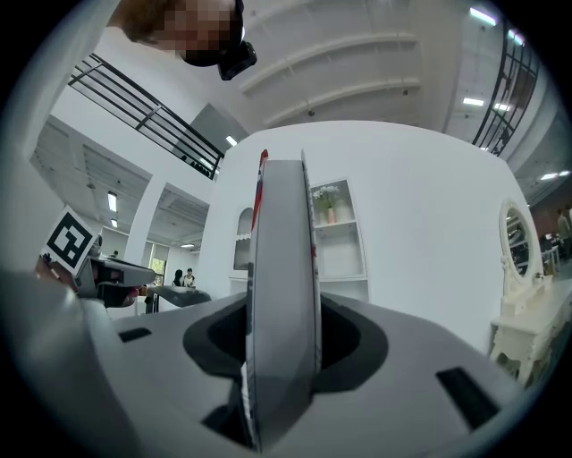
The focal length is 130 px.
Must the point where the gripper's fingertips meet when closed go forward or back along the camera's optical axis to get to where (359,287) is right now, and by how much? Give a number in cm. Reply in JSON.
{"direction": "forward", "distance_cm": 68.3}

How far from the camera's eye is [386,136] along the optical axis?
1.007 metres

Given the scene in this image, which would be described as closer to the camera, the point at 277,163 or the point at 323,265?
the point at 277,163

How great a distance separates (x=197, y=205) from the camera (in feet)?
6.956

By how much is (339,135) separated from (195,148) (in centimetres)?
261.7

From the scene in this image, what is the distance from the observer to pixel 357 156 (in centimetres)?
108.1

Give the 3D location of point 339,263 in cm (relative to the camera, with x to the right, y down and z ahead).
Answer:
(37.6, 25.5, 89.3)

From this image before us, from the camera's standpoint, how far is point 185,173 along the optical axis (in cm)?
164.3

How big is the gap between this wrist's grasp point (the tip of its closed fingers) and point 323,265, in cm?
90.7

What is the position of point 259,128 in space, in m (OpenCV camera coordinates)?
(-0.800, -3.040, 3.572)

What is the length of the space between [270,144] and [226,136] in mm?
2575

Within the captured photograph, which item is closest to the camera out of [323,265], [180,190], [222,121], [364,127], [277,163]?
[277,163]

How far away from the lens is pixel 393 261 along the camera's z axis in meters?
0.712

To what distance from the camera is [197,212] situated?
2438 millimetres

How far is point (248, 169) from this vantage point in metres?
1.811

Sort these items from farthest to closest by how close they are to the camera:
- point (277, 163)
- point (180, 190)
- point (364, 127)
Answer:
point (180, 190)
point (364, 127)
point (277, 163)

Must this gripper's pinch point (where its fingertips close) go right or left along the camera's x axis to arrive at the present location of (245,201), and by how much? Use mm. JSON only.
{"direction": "left", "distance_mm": 481}

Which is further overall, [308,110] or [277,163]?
[308,110]

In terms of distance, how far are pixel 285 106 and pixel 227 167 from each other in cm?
291.7

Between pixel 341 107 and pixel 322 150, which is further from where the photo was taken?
pixel 341 107

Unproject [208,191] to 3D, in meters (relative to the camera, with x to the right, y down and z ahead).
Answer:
(-1.271, -0.583, 2.016)

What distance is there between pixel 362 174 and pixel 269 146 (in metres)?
1.405

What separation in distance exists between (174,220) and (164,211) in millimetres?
575

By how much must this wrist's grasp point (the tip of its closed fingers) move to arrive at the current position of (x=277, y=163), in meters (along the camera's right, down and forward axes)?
(0.000, -0.111, 0.010)

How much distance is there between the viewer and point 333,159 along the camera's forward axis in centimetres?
119.4

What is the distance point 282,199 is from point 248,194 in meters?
1.601

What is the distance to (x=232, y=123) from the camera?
2966 millimetres
